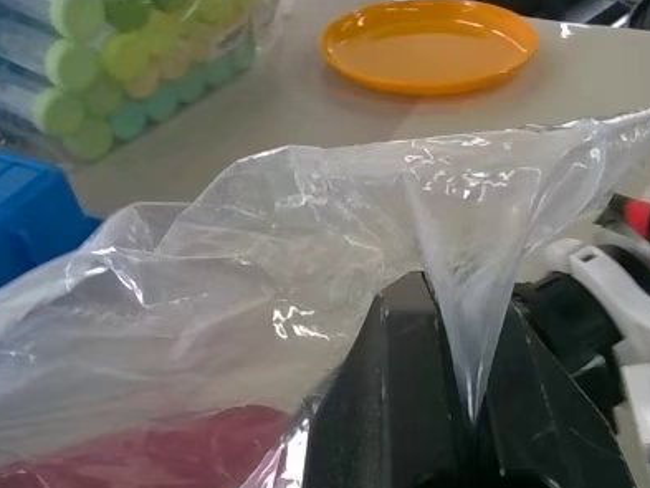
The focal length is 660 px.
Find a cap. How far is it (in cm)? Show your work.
Position in the image: (70, 62)
Edge pixels: (45, 57), (96, 75)
Size in pixels = √((96 - 45)² + (75 - 57)²) = 54 px
Actual size ≈ 3.6 cm
Depth = focal length · actual size / size in pixels = 660 · 3.6 / 54 = 44.0 cm
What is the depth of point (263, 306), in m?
0.132
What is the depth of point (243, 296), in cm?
13.3
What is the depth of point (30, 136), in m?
0.476
